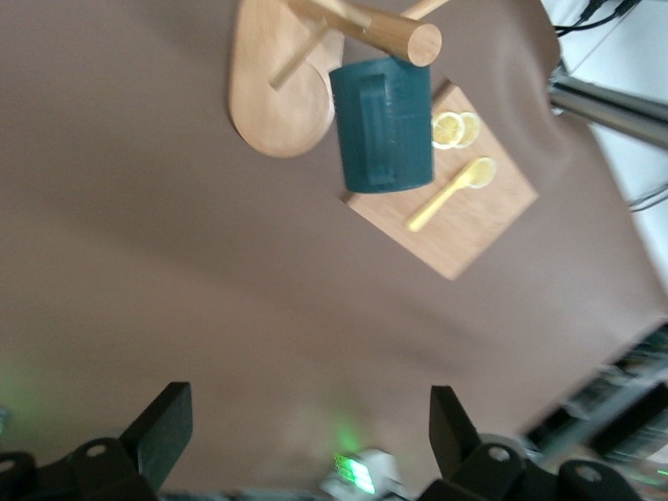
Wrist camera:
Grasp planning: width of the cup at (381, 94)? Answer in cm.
Around 7.0 cm
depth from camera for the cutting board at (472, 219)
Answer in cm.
Around 75.9 cm
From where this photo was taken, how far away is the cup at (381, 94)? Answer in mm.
Around 277 mm
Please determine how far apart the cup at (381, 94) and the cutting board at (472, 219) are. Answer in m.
Around 0.532 m
